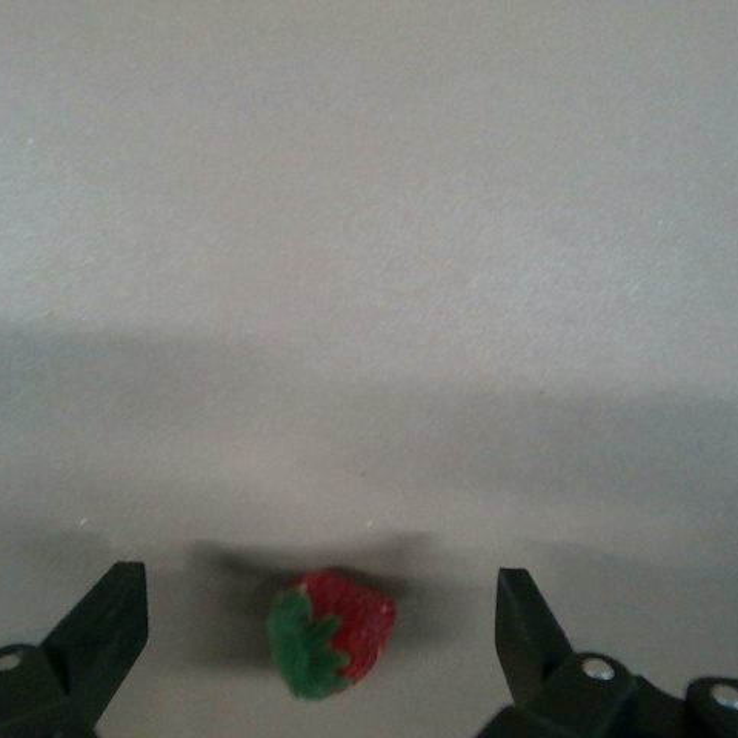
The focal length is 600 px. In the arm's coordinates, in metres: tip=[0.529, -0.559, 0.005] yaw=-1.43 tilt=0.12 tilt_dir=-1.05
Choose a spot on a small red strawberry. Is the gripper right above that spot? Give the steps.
Small red strawberry: at (329, 626)
Spot straight below the gripper: (322, 600)
Gap right in the picture ≈ 0.002 m
Gap up in the picture ≈ -0.002 m
Picture right, in the arm's axes = (cos(yaw), sin(yaw)) = (cos(-1.43), sin(-1.43)) = (0.140, -0.990)
Picture up, in the arm's axes = (-sin(yaw), cos(yaw)) = (0.990, 0.140)
Move = gap right × picture right + gap up × picture up = 0.002 × (0.140, -0.990) + (-0.002) × (0.990, 0.140) = (-0.002, -0.002) m
Goal = tip + move = (0.529, -0.559) + (-0.002, -0.002) = (0.527, -0.561) m
Distance to move = √((-0.002)² + (-0.002)²) = 0.003 m
Lined up (within 0.02 m)? 0.003 < 0.02, so yes
